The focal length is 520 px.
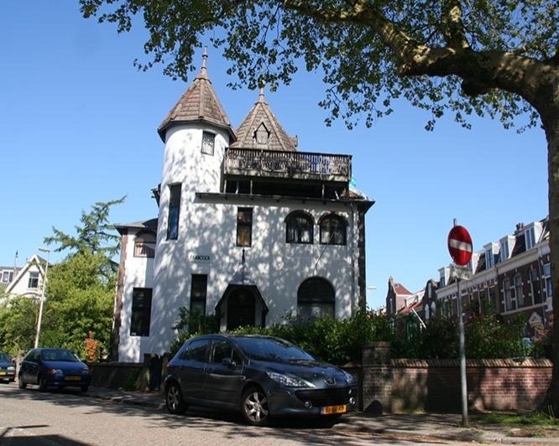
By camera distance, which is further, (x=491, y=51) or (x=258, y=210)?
(x=258, y=210)

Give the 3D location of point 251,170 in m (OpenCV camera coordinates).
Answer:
(-1.31, -2.44, 24.16)

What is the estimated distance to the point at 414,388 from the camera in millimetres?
11375

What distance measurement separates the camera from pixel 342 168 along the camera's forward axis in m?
24.3

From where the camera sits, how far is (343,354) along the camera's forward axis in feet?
42.5

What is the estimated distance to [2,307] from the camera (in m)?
49.1

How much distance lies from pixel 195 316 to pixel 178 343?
3790 mm

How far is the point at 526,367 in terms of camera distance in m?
11.5

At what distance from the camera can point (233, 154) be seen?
80.5 ft

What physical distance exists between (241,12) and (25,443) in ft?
39.9

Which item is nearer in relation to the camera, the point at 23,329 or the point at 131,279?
the point at 131,279

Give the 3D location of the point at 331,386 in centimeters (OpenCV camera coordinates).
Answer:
(88, 275, 872)

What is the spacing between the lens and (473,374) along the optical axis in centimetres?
1141

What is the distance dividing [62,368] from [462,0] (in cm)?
1640

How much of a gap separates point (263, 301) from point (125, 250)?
8.56m

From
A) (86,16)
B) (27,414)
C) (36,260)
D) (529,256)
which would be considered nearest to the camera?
(27,414)

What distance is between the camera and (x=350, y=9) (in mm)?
12734

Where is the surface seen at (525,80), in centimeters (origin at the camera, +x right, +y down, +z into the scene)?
(458, -264, 966)

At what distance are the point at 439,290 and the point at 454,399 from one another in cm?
5090

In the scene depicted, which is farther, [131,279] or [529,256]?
[529,256]

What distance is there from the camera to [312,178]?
949 inches

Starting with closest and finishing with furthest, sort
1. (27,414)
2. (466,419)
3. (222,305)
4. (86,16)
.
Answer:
(466,419), (27,414), (86,16), (222,305)

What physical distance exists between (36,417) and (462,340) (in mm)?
7766
